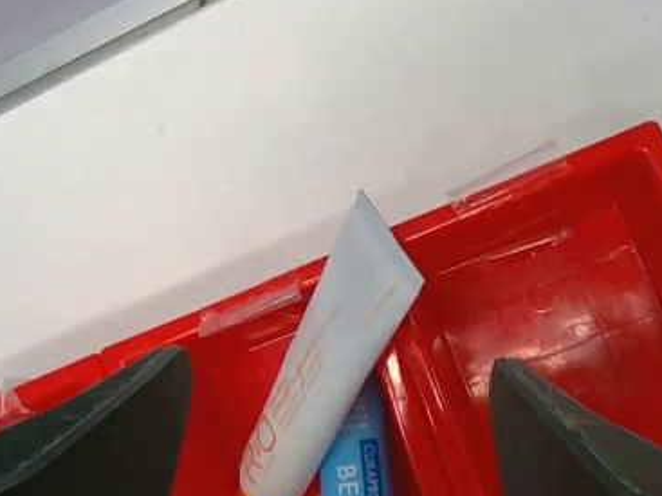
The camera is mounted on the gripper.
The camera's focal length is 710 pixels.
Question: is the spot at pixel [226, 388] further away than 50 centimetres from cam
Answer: nope

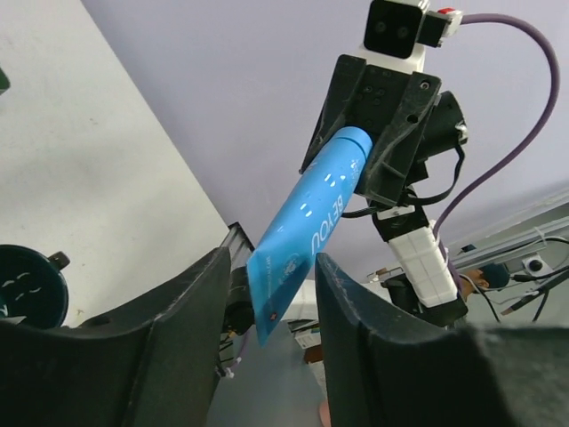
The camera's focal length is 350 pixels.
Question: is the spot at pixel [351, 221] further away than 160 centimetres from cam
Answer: nope

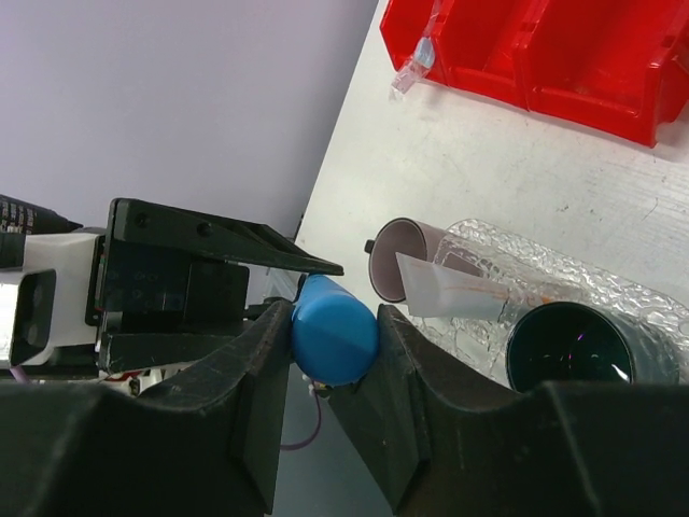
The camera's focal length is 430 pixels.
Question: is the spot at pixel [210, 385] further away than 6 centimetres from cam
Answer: yep

